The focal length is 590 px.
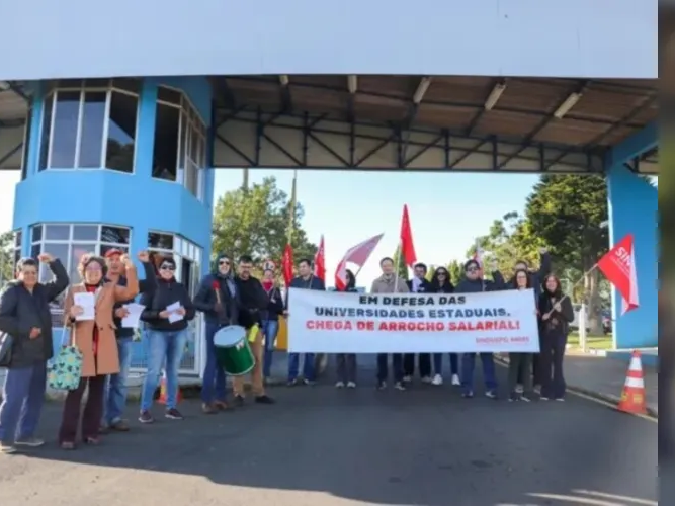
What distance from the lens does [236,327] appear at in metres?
7.15

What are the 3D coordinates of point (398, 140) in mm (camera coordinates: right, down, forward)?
(1759, -3302, 17372)

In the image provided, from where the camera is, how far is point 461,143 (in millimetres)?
17744

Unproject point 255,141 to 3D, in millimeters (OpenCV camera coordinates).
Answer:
(-2438, -3311, 17345)

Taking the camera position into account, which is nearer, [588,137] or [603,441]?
[603,441]

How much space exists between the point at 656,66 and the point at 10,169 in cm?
1828

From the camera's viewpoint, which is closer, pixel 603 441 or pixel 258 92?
pixel 603 441

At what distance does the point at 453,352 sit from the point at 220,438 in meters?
3.92

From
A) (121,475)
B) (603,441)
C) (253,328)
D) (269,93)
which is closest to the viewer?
(121,475)

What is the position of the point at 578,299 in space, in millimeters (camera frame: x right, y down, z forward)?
(14081, 2700, 35419)

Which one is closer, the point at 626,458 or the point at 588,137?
the point at 626,458

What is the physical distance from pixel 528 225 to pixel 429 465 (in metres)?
27.8

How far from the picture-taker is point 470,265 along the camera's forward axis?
350 inches

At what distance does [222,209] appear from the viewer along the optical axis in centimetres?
2885

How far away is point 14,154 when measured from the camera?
16666mm

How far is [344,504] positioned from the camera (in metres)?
3.94

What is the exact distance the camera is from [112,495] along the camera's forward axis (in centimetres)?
405

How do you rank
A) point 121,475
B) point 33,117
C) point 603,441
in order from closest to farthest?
1. point 121,475
2. point 603,441
3. point 33,117

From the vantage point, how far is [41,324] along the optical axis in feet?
17.2

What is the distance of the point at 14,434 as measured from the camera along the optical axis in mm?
5415

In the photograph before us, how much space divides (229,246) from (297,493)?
24.5 m

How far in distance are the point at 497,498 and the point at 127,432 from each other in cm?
374

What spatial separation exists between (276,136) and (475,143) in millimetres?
5890
